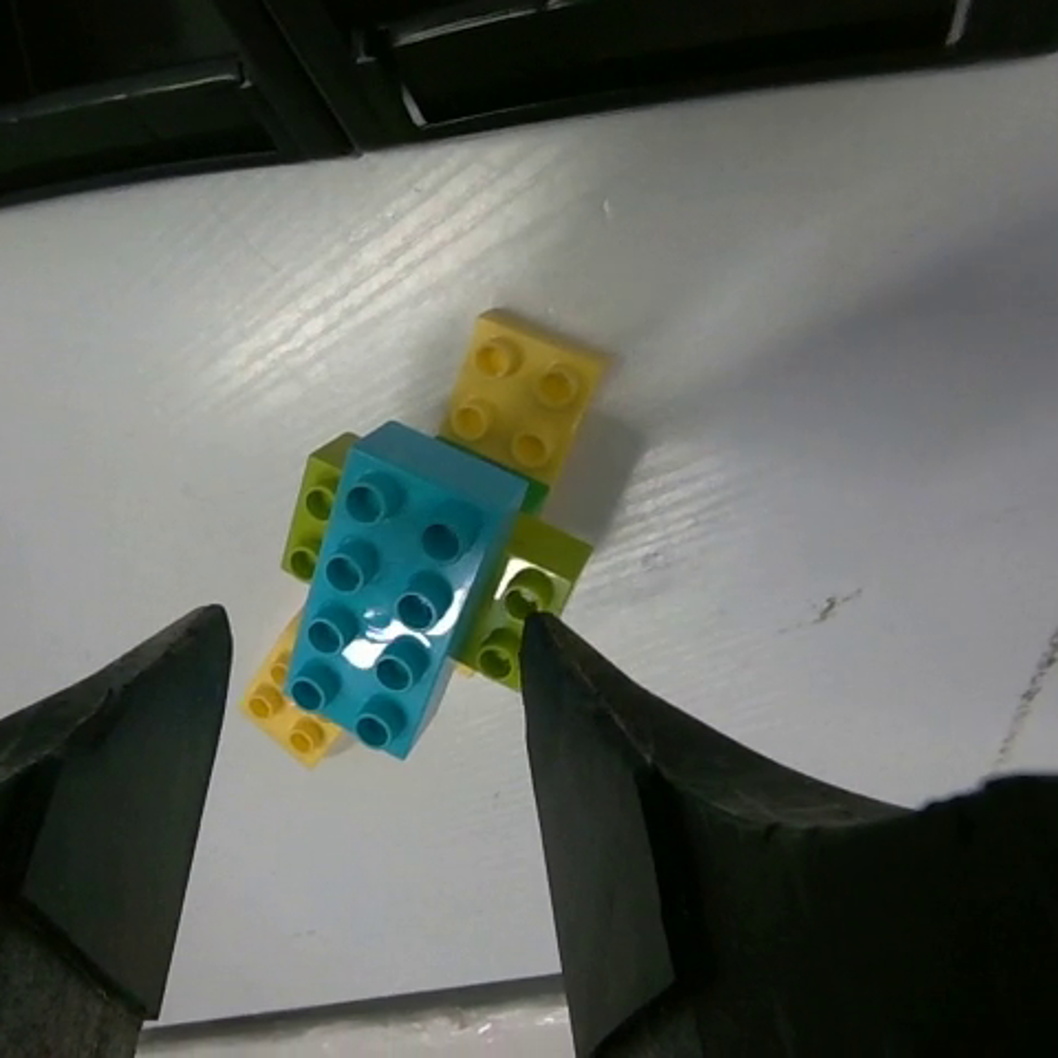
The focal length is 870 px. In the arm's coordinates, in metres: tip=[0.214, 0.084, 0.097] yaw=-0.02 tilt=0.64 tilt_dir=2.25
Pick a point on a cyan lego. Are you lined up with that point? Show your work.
Cyan lego: at (397, 585)
Spot straight below the gripper: (419, 587)
Offset right in the picture ≈ -0.005 m
Offset up in the picture ≈ -0.001 m
Picture right, in the arm's axes = (cos(yaw), sin(yaw)) = (cos(-0.02), sin(-0.02)) = (1.000, -0.020)
Picture up, in the arm's axes = (-sin(yaw), cos(yaw)) = (0.020, 1.000)
Move = offset right × picture right + offset up × picture up = -0.005 × (1.000, -0.020) + (-0.001) × (0.020, 1.000) = (-0.005, -0.001) m
Goal = tip + move = (0.214, 0.084) + (-0.005, -0.001) = (0.209, 0.083) m
Distance to move = √((-0.005)² + (-0.001)²) = 0.005 m
Lined up (within 0.02 m)? 0.005 < 0.02, so yes
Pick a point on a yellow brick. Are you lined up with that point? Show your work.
Yellow brick: at (530, 393)
Spot straight below the gripper: (419, 587)
Offset right in the picture ≈ 0.000 m
Offset up in the picture ≈ 0.025 m
Picture right, in the arm's axes = (cos(yaw), sin(yaw)) = (cos(-0.02), sin(-0.02)) = (1.000, -0.020)
Picture up, in the arm's axes = (-sin(yaw), cos(yaw)) = (0.020, 1.000)
Move = offset right × picture right + offset up × picture up = 0.000 × (1.000, -0.020) + 0.025 × (0.020, 1.000) = (0.001, 0.025) m
Goal = tip + move = (0.214, 0.084) + (0.001, 0.025) = (0.215, 0.109) m
Distance to move = √(0.001² + 0.025²) = 0.025 m
Lined up (within 0.02 m)? 0.025 ≥ 0.02, so no
